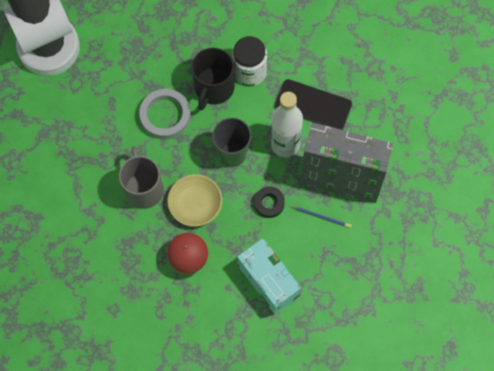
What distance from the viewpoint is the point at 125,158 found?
2.244m

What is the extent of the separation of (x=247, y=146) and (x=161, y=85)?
0.916ft

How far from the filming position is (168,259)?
2.122 metres

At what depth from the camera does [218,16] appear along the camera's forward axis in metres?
2.349

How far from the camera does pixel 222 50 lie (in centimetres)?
221.6

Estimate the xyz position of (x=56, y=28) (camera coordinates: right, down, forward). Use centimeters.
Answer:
(-38.4, -31.5, 217.8)

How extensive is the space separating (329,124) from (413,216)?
0.260m

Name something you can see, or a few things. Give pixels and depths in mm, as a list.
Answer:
- phone (318, 104): 2270 mm

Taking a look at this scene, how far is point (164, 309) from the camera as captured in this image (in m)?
2.139

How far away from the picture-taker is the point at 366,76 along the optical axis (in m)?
2.299

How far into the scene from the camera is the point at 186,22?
7.693 ft

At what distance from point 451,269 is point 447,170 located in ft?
0.689

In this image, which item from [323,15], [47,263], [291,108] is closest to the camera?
[291,108]

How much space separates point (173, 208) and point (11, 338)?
0.408 metres

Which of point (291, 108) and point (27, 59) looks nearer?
point (291, 108)

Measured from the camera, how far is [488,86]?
2288mm

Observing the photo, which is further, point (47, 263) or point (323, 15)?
point (323, 15)

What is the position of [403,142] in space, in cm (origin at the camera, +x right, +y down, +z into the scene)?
(32.5, -8.9, 224.9)
